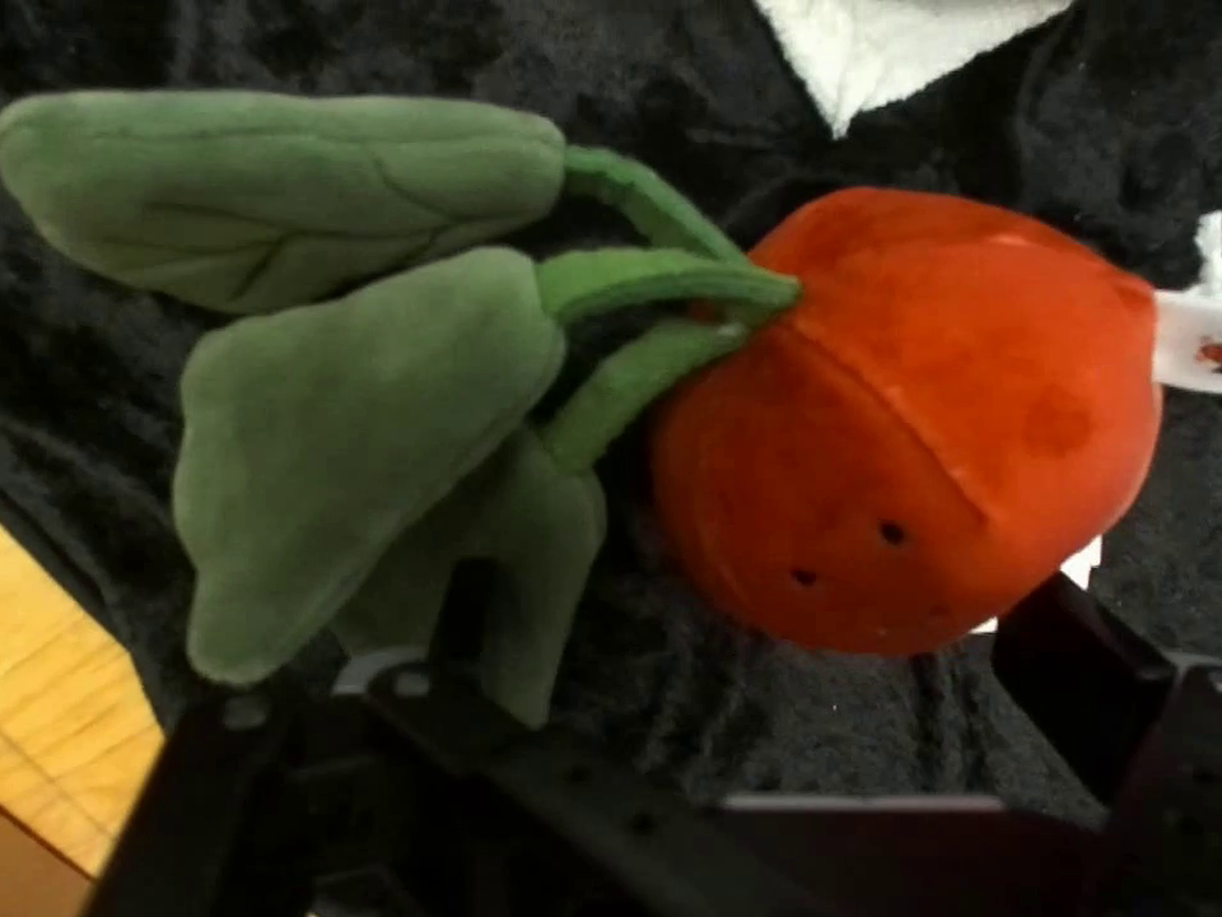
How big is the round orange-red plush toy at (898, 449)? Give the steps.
Physical size: about 7.6 cm
Edges: (787, 641), (1033, 220)
Size in pixels = sqrt((1033 - 787)^2 + (641 - 220)^2) = 488 px
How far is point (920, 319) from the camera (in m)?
0.13
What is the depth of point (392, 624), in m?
0.16
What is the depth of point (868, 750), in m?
0.22
